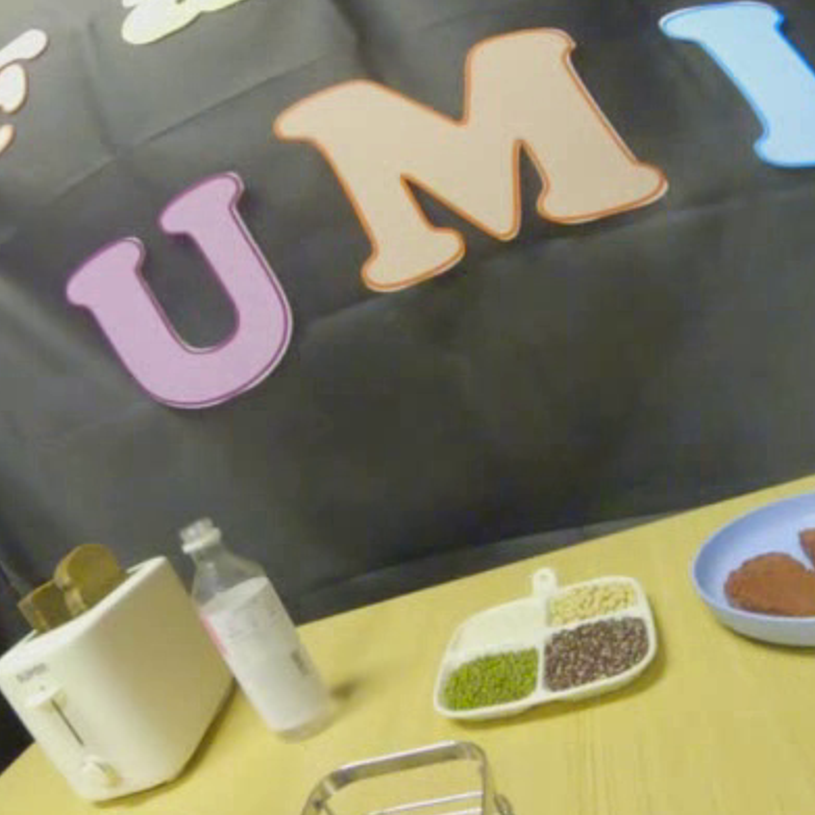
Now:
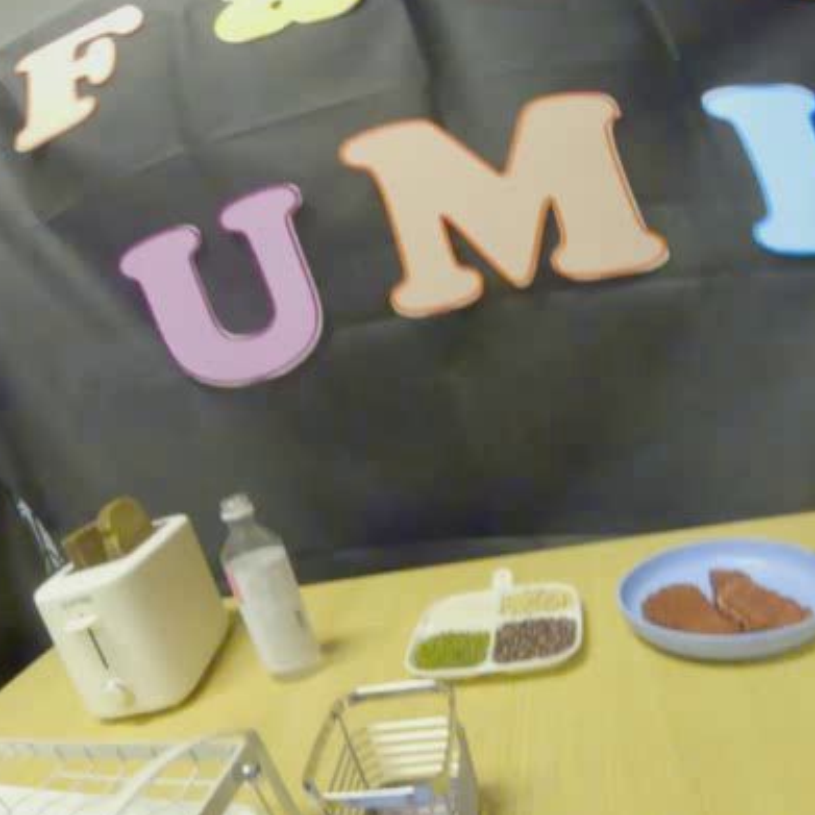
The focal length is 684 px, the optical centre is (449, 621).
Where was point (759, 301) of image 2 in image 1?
[779, 223]
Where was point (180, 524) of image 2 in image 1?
[155, 567]
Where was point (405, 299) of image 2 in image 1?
[379, 273]
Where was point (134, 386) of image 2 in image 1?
[102, 422]
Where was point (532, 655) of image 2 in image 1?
[595, 673]
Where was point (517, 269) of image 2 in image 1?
[500, 222]
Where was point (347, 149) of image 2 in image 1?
[282, 122]
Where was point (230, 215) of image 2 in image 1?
[170, 217]
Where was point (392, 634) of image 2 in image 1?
[420, 666]
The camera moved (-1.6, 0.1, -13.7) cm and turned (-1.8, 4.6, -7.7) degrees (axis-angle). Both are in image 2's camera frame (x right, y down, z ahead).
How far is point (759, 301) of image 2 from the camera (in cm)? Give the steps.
Match in image 1: (779, 223)
Lens distortion: too large to triangulate
Depth ≈ 67.2 cm
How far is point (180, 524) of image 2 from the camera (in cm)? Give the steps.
Match in image 1: (155, 567)
Lens distortion: too large to triangulate
Depth ≈ 73.0 cm
